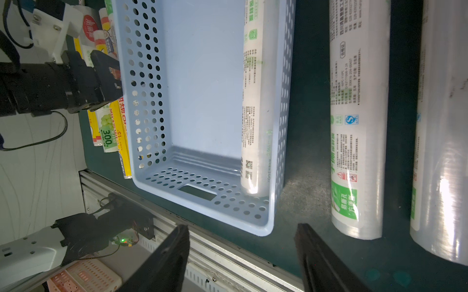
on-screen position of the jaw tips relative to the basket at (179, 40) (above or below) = Below.
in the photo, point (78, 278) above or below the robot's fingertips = Below.
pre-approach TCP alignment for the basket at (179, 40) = Left 0.112m and up 0.110m.
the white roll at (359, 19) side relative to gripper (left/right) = Right.
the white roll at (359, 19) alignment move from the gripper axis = Right 0.101m and up 0.114m.
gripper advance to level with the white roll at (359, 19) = 0.113m.
